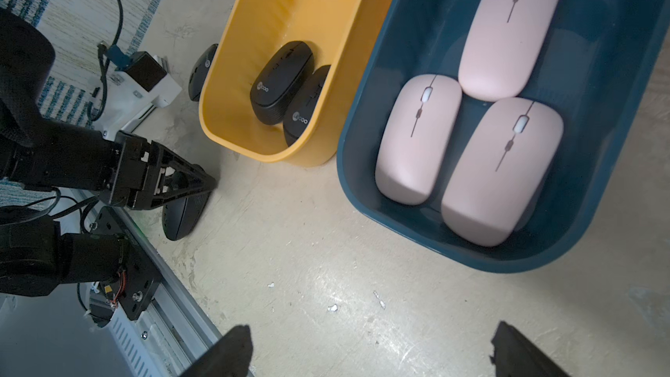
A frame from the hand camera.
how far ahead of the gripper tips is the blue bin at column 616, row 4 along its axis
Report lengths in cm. Something like 18.0 centimetres.
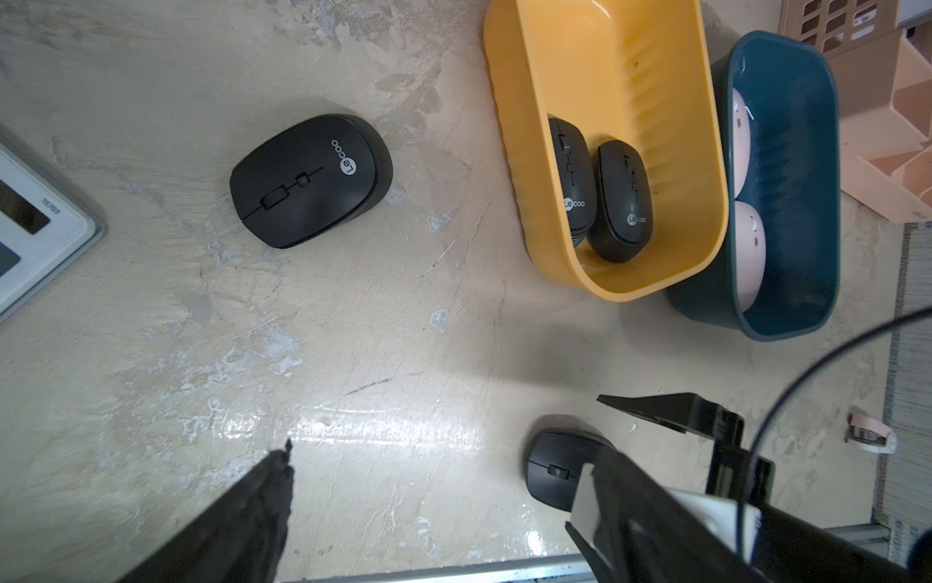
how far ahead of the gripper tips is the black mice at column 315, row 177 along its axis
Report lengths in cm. Something like 13.3 centimetres.
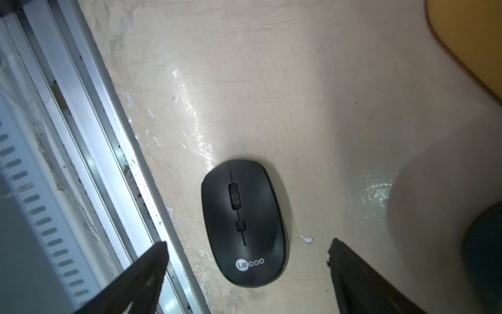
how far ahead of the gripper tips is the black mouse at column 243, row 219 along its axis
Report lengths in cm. Something like 3.2 centimetres.
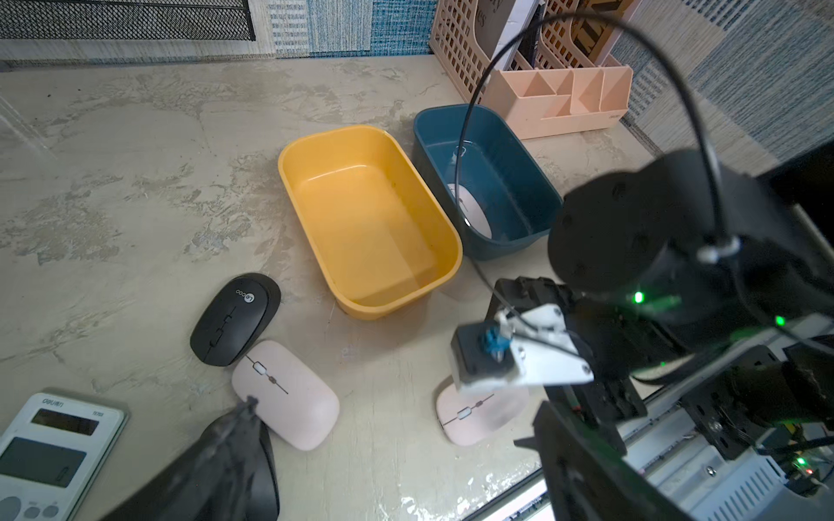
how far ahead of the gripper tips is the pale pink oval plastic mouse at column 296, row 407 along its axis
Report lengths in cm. Something like 12.7 centimetres.
